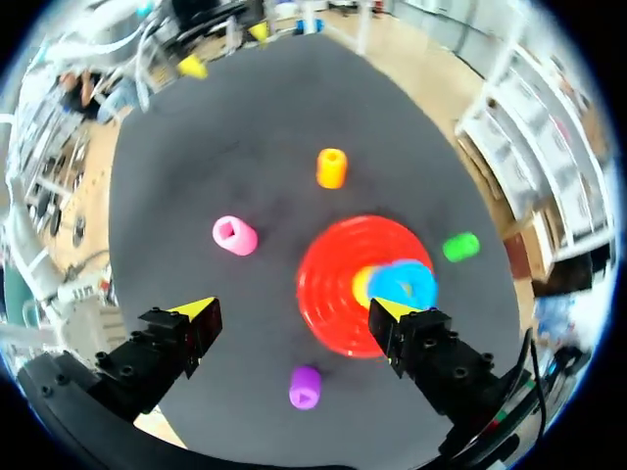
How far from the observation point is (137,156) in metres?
0.326

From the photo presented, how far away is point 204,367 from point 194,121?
1.406 ft

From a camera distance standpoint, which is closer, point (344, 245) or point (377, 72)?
point (344, 245)

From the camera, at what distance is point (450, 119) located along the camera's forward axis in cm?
117.1

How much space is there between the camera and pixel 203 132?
31.7 centimetres

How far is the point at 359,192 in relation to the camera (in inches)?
10.53

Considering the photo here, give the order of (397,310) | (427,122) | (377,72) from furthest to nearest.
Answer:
(377,72) → (427,122) → (397,310)

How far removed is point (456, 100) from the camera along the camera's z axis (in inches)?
48.37

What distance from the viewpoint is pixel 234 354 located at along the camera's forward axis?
227mm

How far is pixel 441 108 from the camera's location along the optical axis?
1205 millimetres

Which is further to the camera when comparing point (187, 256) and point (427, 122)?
point (427, 122)

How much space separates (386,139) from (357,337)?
0.283m

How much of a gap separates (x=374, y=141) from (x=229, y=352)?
0.369 metres

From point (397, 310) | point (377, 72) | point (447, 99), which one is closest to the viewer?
point (397, 310)

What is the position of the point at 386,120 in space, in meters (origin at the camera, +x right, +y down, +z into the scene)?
(0.142, -0.182, 0.295)

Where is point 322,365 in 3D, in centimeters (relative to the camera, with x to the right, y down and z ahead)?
(2.6, 17.1, 21.7)

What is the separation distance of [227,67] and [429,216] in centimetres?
54.4

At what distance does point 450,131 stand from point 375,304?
1.688 meters

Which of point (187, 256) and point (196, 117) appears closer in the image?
point (187, 256)

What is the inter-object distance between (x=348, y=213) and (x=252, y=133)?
0.200 meters

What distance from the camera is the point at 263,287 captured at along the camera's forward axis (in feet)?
0.808

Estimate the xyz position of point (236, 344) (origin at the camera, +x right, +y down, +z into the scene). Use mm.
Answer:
(-85, 150, 230)

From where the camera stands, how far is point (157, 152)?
0.320 meters
